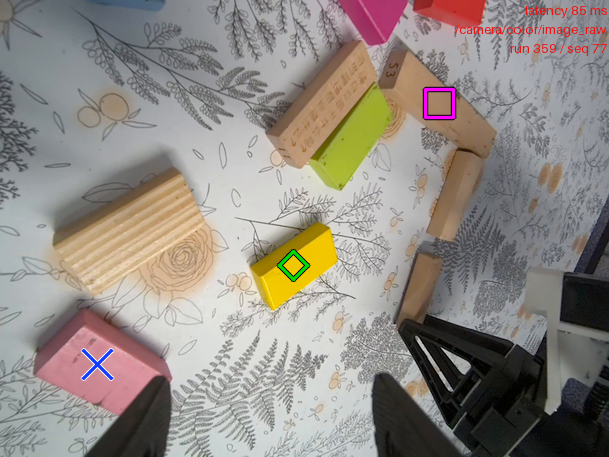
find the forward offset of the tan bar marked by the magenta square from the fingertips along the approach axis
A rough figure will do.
0.18 m
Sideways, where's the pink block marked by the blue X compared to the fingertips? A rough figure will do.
0.08 m left
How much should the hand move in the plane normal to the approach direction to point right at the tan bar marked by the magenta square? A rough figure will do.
0.13 m right, then 0.05 m up
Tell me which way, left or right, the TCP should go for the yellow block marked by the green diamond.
Right
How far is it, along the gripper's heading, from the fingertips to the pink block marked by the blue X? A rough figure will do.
0.04 m
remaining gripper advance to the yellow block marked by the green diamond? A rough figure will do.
0.10 m
